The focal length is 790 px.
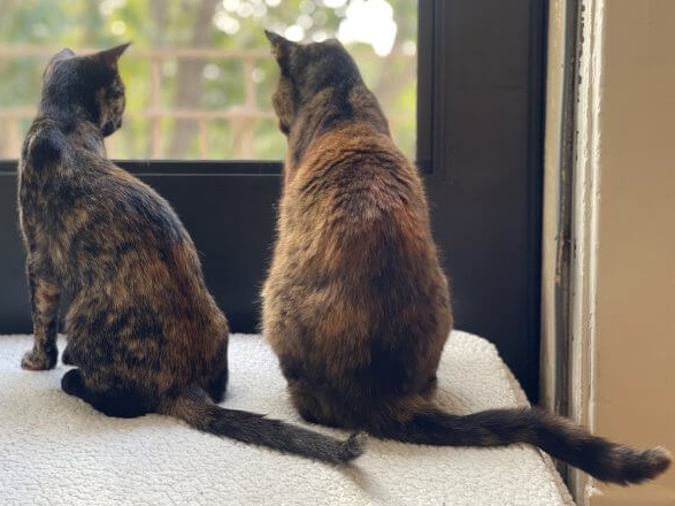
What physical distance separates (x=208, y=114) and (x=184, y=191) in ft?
0.77

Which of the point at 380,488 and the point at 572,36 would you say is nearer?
the point at 380,488

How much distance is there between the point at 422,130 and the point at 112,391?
772 mm

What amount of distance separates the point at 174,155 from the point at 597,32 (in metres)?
0.88

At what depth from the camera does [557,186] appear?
133 cm

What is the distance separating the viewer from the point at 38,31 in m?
1.65

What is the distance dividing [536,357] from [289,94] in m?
0.70

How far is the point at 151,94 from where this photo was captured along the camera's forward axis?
1.68 meters

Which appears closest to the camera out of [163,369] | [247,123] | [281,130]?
[163,369]

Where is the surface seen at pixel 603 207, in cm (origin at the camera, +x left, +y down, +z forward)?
(-39, -7, 114)

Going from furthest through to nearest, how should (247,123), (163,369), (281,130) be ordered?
(247,123), (281,130), (163,369)

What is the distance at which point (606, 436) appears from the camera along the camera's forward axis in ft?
3.85

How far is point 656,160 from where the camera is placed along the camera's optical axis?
112 centimetres

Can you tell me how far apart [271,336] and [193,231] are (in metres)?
0.53

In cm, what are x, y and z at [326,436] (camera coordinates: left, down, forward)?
(1, 22, 97)

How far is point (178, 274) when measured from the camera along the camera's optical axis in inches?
44.1

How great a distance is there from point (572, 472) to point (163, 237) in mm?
770

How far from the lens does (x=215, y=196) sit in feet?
5.04

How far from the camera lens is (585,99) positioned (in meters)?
1.19

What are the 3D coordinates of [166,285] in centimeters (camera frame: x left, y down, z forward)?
(24, 5, 110)

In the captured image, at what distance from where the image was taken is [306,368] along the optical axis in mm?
1034

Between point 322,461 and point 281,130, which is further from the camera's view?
point 281,130
